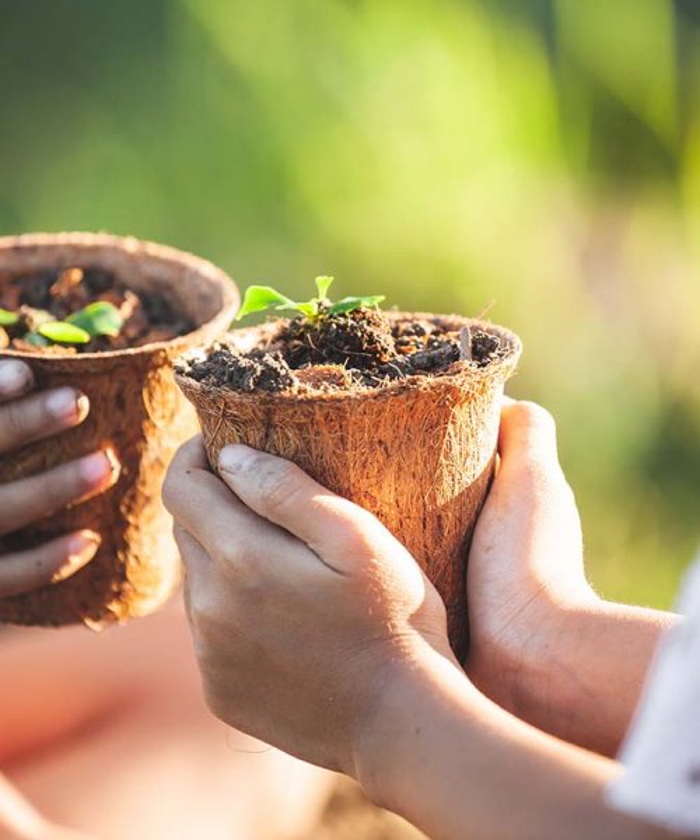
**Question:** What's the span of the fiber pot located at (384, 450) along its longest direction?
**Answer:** close to 8.7 cm

